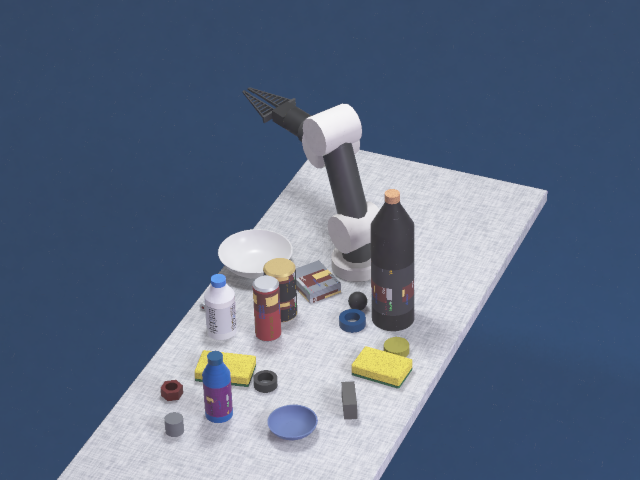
is the surface at (297, 392) closer than 17 feet to the camera
yes

please estimate depth for the nut at (171, 390)
Answer in feet. Roughly is fine. Leave out the unit.
13

Which of the can at (267, 308) and the surface at (387, 62) is at the greater distance from the camera?
surface at (387, 62)

Camera-wise, the bottle at (217, 389) or the surface at (414, 432), which is closer?
bottle at (217, 389)

Looking at this photo, what's the depth of the cylinder at (174, 424) in feet? Roughly is fine. Leave out the unit.
13

Which is closer to where the photo was taken from, the surface at (49, 407) or the surface at (357, 241)?
surface at (357, 241)

What's the distance from my viewpoint to the surface at (371, 352) in feet? Roughly is fine. Leave out the unit.
13

Compute the depth of the surface at (173, 450) in camera coordinates. Answer in feet. Roughly is fine. Leave out the unit.
13

